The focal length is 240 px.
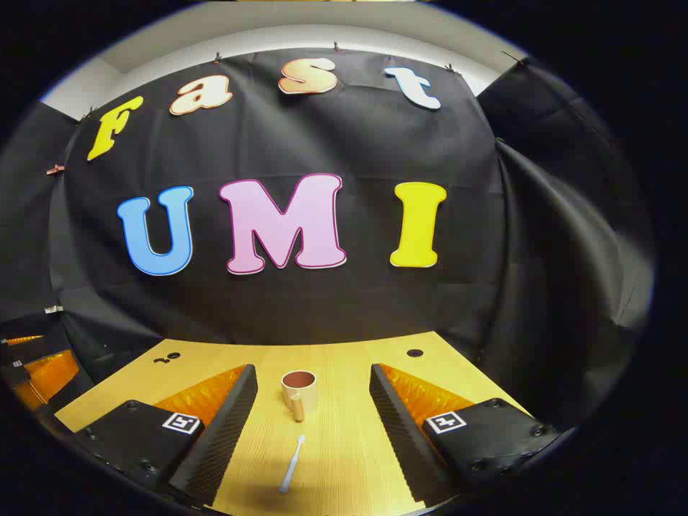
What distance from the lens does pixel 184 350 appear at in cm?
64.3

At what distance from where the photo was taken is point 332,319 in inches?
29.09

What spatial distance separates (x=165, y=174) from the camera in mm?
518

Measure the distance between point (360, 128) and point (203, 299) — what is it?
0.809 metres

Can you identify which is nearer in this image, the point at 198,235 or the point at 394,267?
the point at 198,235

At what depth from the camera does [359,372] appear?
57.1cm

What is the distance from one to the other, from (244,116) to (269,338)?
848mm

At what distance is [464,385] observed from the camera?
1.445ft

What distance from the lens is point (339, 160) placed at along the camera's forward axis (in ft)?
2.031

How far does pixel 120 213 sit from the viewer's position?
49.1cm

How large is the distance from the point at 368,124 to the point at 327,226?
39.3 cm

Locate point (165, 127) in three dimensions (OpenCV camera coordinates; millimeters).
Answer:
(-575, -518, 476)

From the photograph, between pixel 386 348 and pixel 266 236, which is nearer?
pixel 266 236

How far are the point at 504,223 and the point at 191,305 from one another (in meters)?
1.229

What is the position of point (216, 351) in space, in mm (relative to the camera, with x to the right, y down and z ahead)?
(-451, 386, 673)

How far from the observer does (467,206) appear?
0.710 metres

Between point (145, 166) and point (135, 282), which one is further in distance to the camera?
point (135, 282)

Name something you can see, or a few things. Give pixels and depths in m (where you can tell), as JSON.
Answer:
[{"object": "toothbrush", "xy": [292, 464]}, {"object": "cup", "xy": [299, 390], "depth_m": 0.370}]
